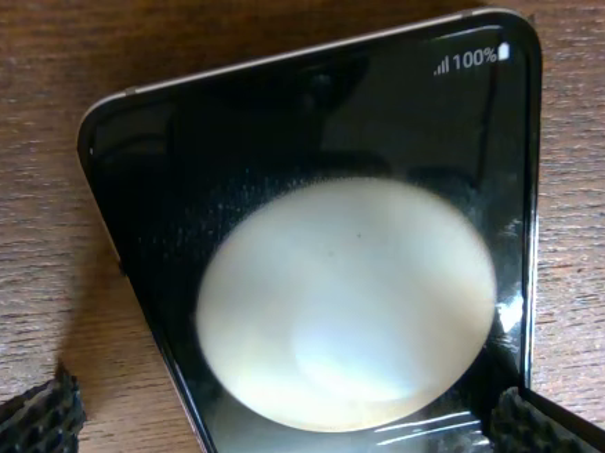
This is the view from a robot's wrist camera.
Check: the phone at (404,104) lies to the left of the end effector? nope
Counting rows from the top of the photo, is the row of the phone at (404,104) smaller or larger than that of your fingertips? smaller
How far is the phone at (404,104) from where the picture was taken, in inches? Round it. 3 inches
